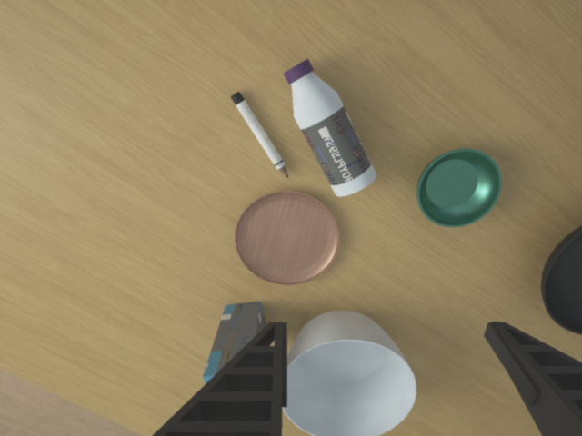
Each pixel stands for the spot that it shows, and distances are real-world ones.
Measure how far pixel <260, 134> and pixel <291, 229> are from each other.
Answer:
about 13.0 centimeters
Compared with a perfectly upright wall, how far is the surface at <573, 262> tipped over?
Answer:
about 90°
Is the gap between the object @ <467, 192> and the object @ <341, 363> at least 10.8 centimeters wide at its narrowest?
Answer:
yep
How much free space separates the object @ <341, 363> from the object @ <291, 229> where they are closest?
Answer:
about 5.8 centimeters
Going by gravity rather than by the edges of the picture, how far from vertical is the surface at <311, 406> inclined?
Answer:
about 13°
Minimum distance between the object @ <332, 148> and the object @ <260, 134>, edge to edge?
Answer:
about 4.1 centimeters
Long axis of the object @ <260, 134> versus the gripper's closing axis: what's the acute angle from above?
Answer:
about 58°
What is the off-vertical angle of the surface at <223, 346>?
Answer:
about 0°
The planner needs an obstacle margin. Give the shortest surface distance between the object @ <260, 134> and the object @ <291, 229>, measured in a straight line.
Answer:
about 1.6 centimeters
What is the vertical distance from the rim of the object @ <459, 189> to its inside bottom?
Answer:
about 2.2 centimeters
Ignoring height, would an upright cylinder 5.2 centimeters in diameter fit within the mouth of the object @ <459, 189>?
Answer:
yep
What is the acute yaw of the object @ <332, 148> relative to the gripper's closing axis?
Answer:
about 60°
